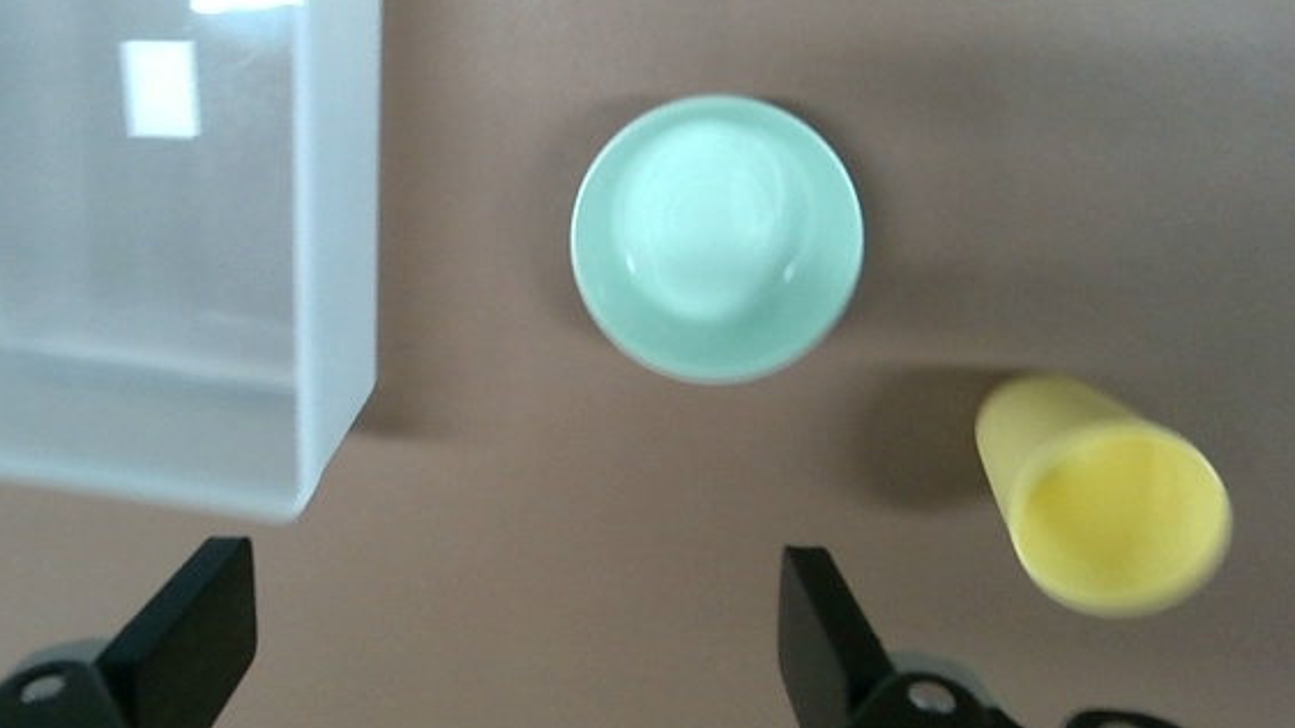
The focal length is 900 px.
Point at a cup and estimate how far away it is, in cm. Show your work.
Location: (1114, 505)
Edges: (1041, 591), (1138, 416)
Apparent size = sqrt((1138 - 1041)^2 + (591 - 416)^2) = 200 px
Physical size ≈ 7.8 cm
Depth = focal length * physical size / apparent size = 900 * 7.8 / 200 = 35.1 cm
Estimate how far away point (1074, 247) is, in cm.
39.2
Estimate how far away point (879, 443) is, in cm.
42.6
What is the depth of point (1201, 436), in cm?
40.5
